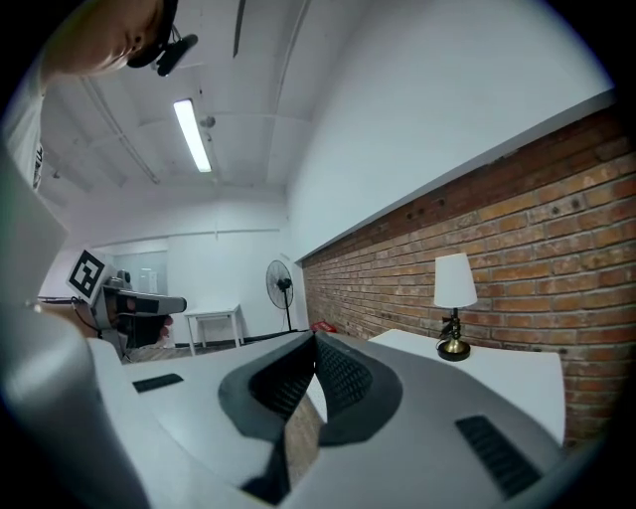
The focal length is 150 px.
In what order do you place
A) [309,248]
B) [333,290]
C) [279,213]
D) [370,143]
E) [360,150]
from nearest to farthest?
1. [370,143]
2. [360,150]
3. [333,290]
4. [309,248]
5. [279,213]

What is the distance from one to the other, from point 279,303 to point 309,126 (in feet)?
8.426

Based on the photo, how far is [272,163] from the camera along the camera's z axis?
7.622 ft

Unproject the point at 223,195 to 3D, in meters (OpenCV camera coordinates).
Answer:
(-1.887, -1.248, 2.593)

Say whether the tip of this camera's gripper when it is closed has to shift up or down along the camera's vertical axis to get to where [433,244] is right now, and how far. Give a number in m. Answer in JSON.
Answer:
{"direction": "up", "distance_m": 0.118}

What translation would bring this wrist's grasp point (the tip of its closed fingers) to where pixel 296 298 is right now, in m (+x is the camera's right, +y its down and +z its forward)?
(-0.381, 0.714, 2.621)

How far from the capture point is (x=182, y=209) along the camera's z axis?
228.4 centimetres

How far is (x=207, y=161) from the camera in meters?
1.639

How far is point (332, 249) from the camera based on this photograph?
63.56 inches

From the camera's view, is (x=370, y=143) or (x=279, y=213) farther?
(x=279, y=213)

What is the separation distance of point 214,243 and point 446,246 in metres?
3.120

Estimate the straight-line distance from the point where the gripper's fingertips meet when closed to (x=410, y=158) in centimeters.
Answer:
77.0

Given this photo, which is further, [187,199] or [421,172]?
[187,199]

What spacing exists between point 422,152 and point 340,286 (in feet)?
4.187

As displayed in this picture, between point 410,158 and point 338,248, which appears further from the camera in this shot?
point 338,248

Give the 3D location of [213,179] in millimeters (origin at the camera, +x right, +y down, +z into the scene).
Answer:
(-2044, -1535, 2403)

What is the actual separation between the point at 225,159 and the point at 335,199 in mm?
2219

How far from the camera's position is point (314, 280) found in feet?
7.239

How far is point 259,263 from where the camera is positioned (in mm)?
2659

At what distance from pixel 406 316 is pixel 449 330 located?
0.342 m

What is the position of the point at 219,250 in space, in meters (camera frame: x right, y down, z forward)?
(-1.791, -0.139, 2.452)

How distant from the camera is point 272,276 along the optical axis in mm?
2314

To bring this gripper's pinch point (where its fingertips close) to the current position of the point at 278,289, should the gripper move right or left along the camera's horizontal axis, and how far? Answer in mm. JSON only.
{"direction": "left", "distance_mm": 603}

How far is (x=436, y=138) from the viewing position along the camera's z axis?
398 mm

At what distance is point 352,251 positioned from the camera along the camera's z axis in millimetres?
1270

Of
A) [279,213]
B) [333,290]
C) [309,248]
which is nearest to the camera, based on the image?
[333,290]

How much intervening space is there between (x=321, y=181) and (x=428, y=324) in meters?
1.454
